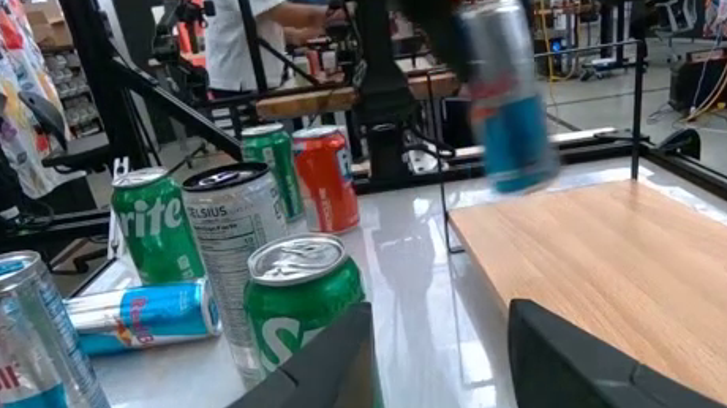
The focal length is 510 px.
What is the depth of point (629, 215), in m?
0.44
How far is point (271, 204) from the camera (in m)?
0.30
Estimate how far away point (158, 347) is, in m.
0.43
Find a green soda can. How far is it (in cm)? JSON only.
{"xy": [147, 204], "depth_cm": 48.3}
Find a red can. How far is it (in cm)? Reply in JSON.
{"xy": [323, 158], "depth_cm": 58.8}
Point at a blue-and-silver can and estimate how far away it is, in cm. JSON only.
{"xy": [509, 111], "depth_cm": 36.2}
